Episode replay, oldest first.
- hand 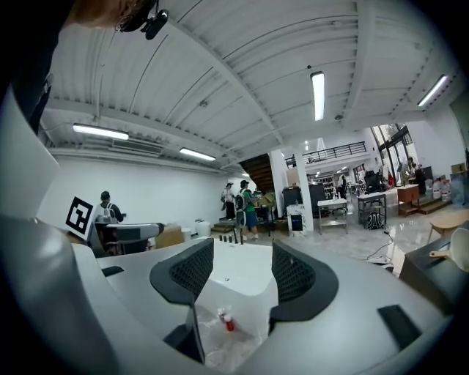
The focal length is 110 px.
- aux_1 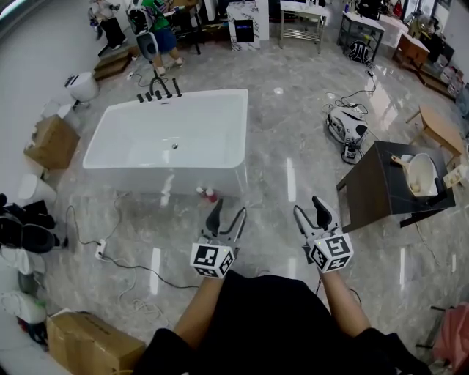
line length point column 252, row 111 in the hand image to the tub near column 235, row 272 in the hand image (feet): 9
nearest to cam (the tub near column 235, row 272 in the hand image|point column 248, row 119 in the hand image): tub near column 235, row 272 in the hand image
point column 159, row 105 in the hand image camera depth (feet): 5
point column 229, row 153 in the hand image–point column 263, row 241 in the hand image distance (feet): 9
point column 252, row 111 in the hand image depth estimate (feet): 7
